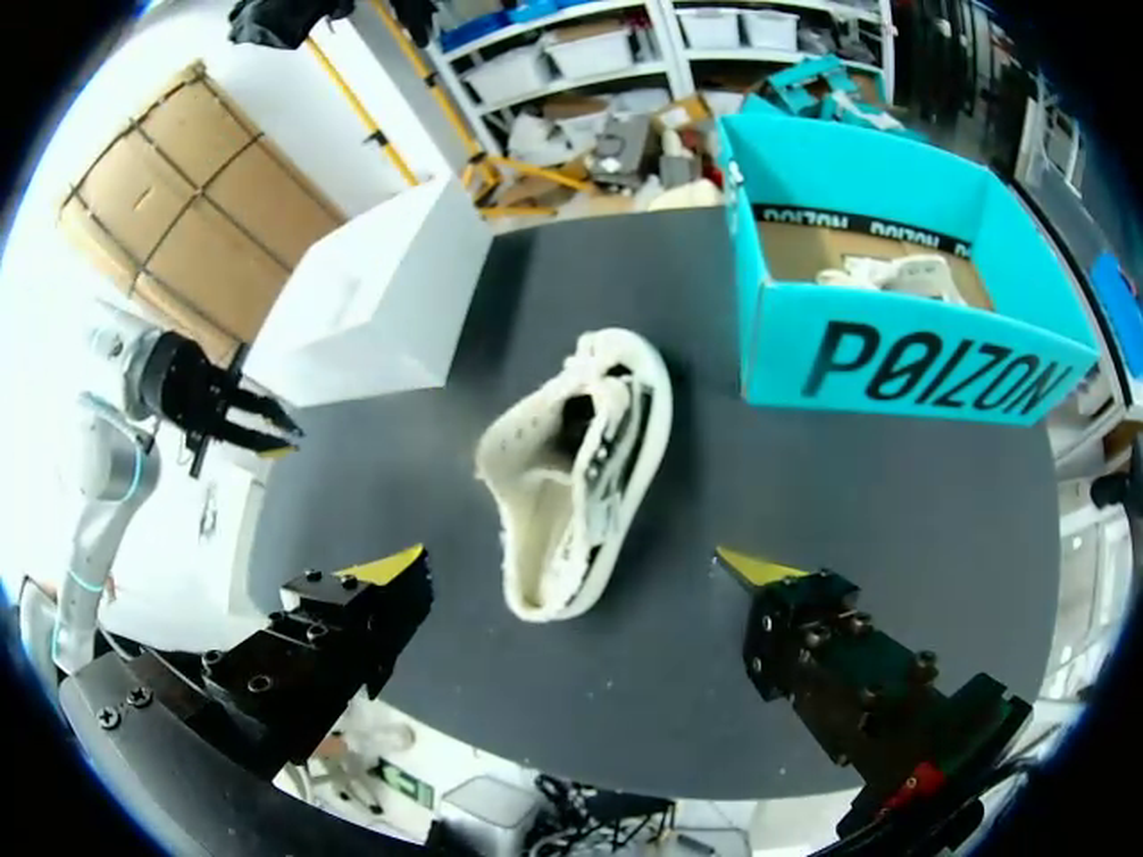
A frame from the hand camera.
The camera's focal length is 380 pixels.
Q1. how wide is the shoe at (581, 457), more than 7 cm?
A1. Yes.

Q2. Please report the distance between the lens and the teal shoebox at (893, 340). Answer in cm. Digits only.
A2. 18.3

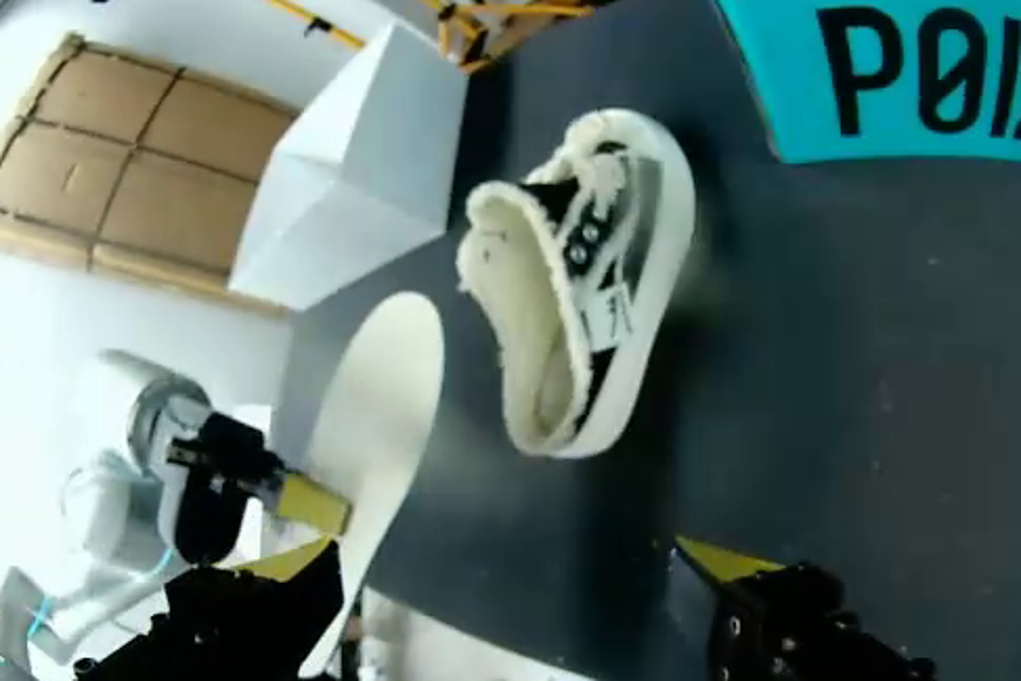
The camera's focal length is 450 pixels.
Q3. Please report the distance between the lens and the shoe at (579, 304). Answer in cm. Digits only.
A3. 23.2

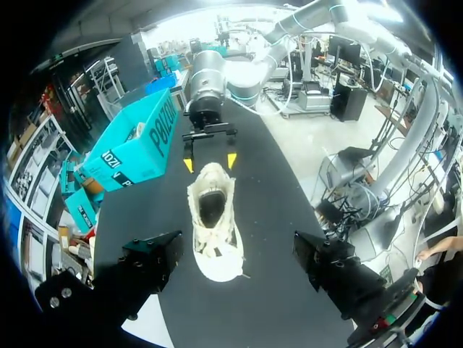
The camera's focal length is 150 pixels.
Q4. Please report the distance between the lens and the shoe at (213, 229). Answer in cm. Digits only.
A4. 23.7

